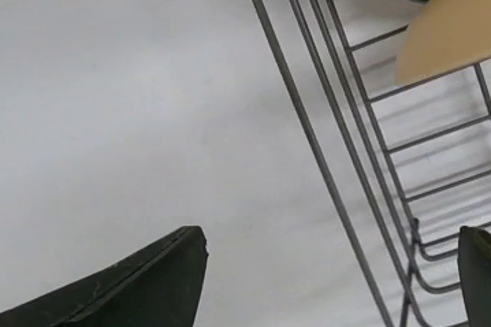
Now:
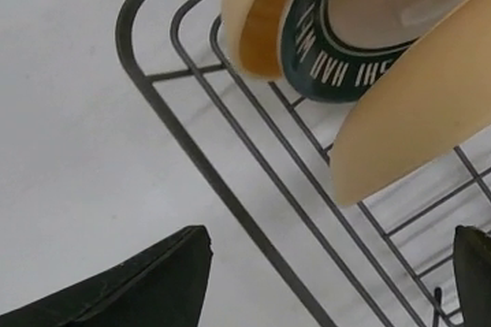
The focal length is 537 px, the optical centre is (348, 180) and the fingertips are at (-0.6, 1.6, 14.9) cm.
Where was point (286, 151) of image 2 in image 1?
[305, 44]
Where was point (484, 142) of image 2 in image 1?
out of view
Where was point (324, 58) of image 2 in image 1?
out of view
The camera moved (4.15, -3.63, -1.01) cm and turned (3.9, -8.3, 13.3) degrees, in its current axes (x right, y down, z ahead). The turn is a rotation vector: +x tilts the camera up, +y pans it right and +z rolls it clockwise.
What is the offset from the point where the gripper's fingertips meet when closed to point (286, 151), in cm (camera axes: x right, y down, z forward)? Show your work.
In image 1: (305, 44)
Lens distortion: small
Corrected for the turn = (305, 44) rotated by (-3.9, 8.3, -13.3) degrees = (357, 87)
Parallax in x = 357 - 286 = 71 px
Pixels from centre = 357 - 348 = 9 px
Depth = (focal length * move right - pixels from centre * move ahead) / parallax = (537 * 4.15 - 9 * (-1.01)) / 71 = (2228.55 - (-9.09)) / 71 = 2237.64 / 71 = 31.5 cm
Right of the camera = (x - centre x) * depth / focal length = (286 - 348) * 31.5 / 537 = -3.6 cm
Down from the camera = (y - centre y) * depth / focal length = (151 - 180) * 31.5 / 537 = -1.7 cm
From the fingertips = (right, down, depth) - fingertips = (-3.6, -1.7, 31.5) - (-0.6, 1.6, 14.9) = (-3.0, -3.3, 16.6) cm
Is that point where the fingertips would close? no
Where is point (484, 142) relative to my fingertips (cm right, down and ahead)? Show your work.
In image 1: out of view, so can't triangulate
Depth ≈ 30.6 cm
Right of the camera = (x - centre x) * depth / focal length = (484 - 348) * 30.6 / 537 = 7.7 cm
Down from the camera = (y - centre y) * depth / focal length = (142 - 180) * 30.6 / 537 = -2.2 cm
From the fingertips = (right, down, depth) - fingertips = (7.7, -2.2, 30.6) - (-0.6, 1.6, 14.9) = (8.3, -3.8, 15.7) cm
Is that point where the fingertips would close? no
